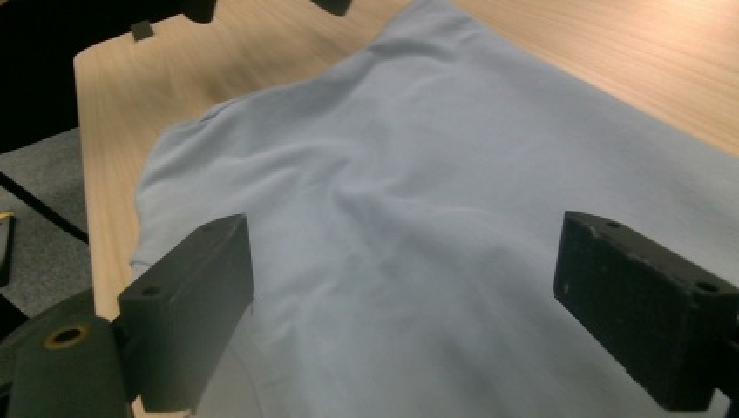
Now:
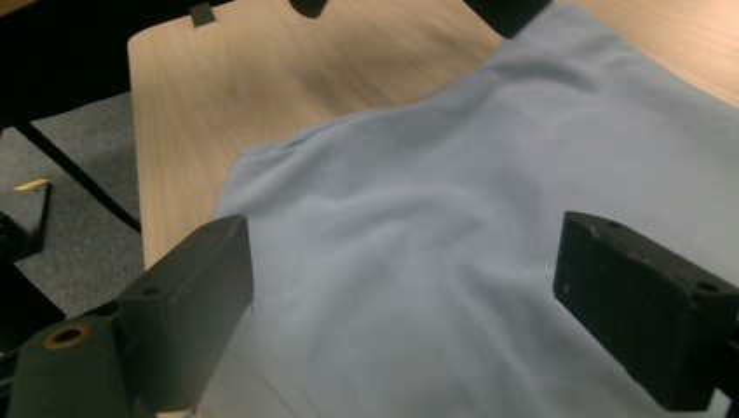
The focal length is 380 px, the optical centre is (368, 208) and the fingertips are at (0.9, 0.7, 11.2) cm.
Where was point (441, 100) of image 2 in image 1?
[327, 75]
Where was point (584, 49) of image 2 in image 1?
[443, 29]
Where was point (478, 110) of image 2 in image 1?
[358, 82]
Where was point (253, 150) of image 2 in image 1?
[174, 127]
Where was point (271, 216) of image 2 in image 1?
[187, 175]
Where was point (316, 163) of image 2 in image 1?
[225, 131]
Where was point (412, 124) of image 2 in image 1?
[303, 95]
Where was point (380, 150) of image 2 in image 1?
[278, 118]
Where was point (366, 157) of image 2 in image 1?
[267, 124]
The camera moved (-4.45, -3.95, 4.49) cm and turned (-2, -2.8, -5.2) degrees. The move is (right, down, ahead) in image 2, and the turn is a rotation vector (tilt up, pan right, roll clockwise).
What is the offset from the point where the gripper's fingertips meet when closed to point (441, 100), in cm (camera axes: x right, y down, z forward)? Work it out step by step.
Match in image 1: (327, 75)
Lens distortion: small
With the camera's turn undone = (327, 75) rotated by (2, 2.8, 5.2) degrees = (358, 58)
Disparity in x = 358 - 441 = -83 px
Pixels from centre = 358 - 368 = -10 px
Depth = (focal length · move right - pixels from centre · move ahead) / disparity = (380 · (-4.45) - (-10) · 4.49) / (-83) = (-1691 - (-44.9)) / (-83) = -1646.1 / (-83) = 19.8 cm
Right of the camera = (x - centre x) · depth / focal length = (441 - 368) · 19.8 / 380 = 3.8 cm
Down from the camera = (y - centre y) · depth / focal length = (100 - 208) · 19.8 / 380 = -5.6 cm
Offset = (right, down, depth) - fingertips = (3.8, -5.6, 19.8) - (0.9, 0.7, 11.2) = (2.9, -6.3, 8.6) cm
Is that point where the fingertips would close? no
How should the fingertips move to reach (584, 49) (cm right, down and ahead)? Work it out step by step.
Match in image 1: (443, 29)
Lens distortion: small
With the camera's turn undone = (443, 29) rotated by (2, 2.8, 5.2) degrees = (481, 19)
Disparity in x = 481 - 584 = -103 px
Pixels from centre = 481 - 368 = 113 px
Depth = (focal length · move right - pixels from centre · move ahead) / disparity = (380 · (-4.45) - 113 · 4.49) / (-103) = (-1691 - 507.37) / (-103) = -2198.37 / (-103) = 21.3 cm
Right of the camera = (x - centre x) · depth / focal length = (584 - 368) · 21.3 / 380 = 12.1 cm
Down from the camera = (y - centre y) · depth / focal length = (49 - 208) · 21.3 / 380 = -8.9 cm
Offset = (right, down, depth) - fingertips = (12.1, -8.9, 21.3) - (0.9, 0.7, 11.2) = (11.2, -9.6, 10.1) cm
Is that point where the fingertips would close? no
